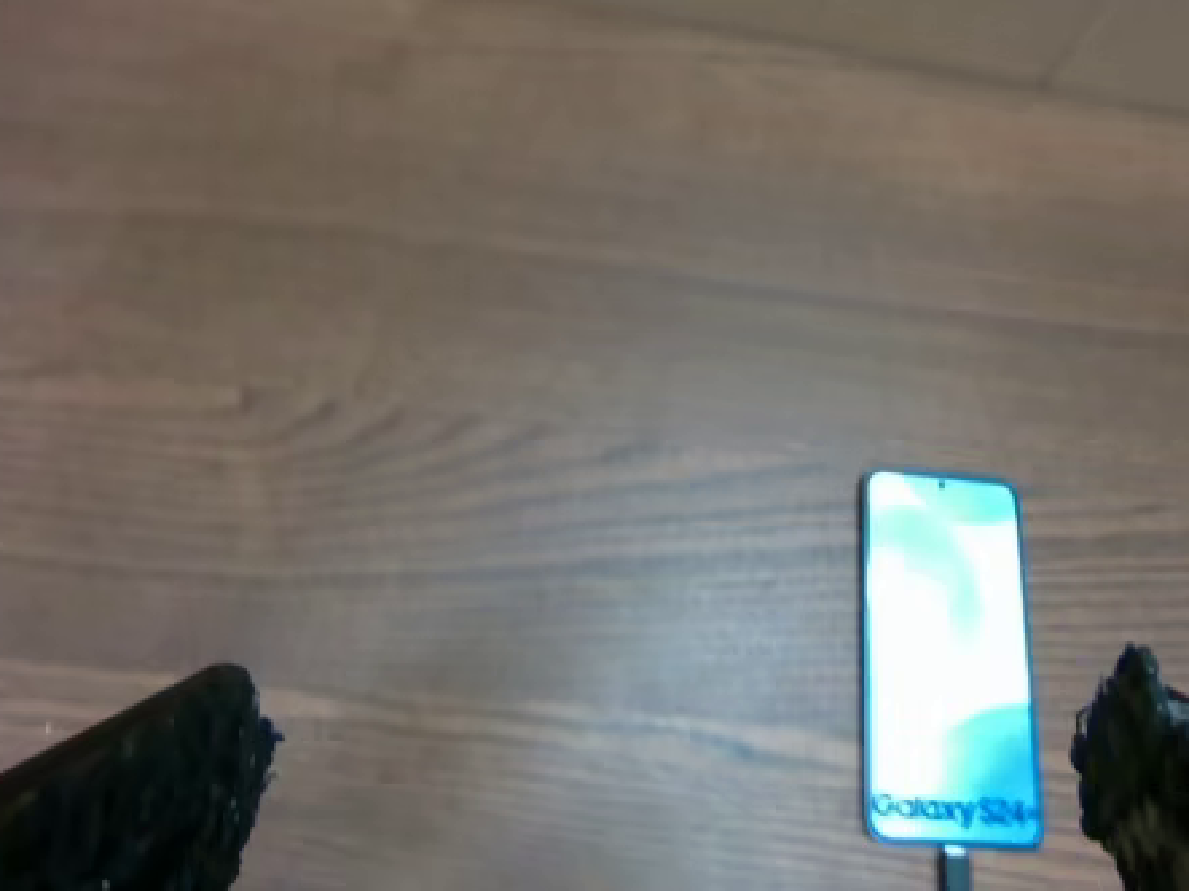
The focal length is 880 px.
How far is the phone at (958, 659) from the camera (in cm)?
40.2
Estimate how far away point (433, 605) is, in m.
0.362
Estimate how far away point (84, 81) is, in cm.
42.9
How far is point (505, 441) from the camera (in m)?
0.393
